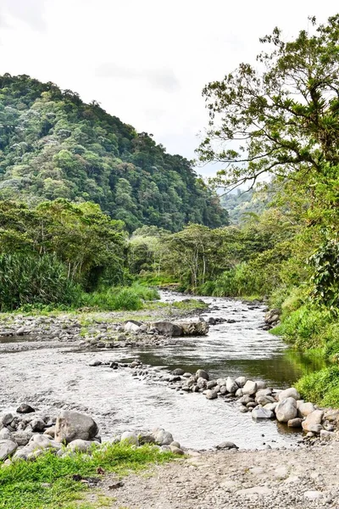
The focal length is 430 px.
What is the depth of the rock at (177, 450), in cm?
579.7
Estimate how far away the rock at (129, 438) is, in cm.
597.3
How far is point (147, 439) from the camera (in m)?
6.211
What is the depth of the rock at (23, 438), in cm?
620.3
